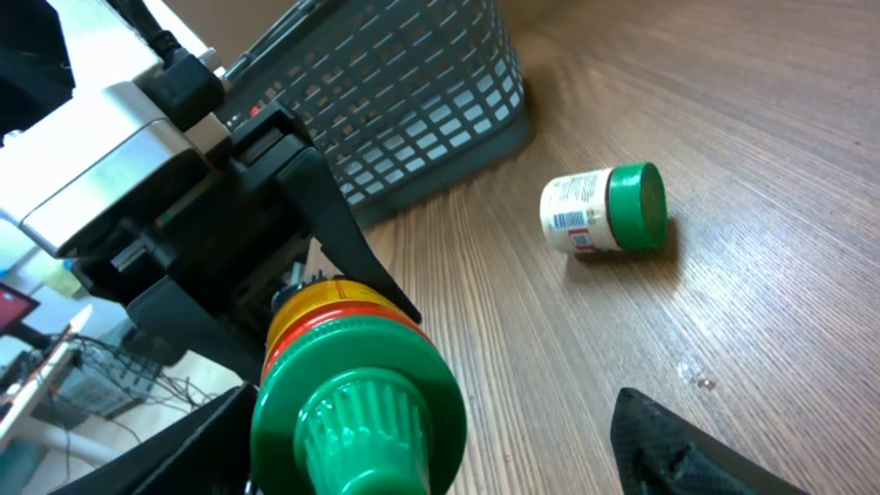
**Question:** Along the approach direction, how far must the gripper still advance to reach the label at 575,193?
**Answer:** 26.6 centimetres.

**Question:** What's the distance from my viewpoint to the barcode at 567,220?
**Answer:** 35.5 centimetres.

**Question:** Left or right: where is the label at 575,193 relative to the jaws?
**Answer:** Right.

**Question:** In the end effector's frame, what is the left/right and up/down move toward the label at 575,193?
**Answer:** 10.8 centimetres to the right and 3.6 centimetres down.

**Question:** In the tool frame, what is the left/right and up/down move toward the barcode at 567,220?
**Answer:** 10.3 centimetres to the right and 5.7 centimetres down.

